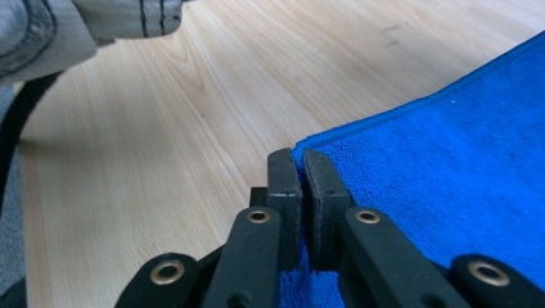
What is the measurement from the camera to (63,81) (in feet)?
0.729

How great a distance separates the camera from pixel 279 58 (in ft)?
0.783

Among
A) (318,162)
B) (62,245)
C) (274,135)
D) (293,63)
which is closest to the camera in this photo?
(318,162)

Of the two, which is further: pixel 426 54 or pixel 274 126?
pixel 426 54

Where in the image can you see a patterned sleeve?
(58,25)

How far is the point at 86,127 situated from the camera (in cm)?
19.3

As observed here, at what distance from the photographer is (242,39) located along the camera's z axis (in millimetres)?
256

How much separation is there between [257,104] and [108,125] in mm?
106

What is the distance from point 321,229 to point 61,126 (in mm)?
204

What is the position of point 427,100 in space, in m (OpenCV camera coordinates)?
(0.109, -0.037, 0.195)

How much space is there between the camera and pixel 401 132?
0.583ft

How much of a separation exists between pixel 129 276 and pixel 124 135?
9.5 cm

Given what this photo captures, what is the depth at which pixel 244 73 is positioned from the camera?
0.743ft

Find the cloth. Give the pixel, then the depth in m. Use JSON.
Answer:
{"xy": [450, 167], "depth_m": 0.165}

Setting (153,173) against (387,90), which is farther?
(387,90)

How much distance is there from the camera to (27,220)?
0.154 meters

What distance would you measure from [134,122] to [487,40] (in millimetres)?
312

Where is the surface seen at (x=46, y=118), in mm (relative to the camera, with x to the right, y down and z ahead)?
(-161, -25, 199)

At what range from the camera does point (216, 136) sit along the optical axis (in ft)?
0.618
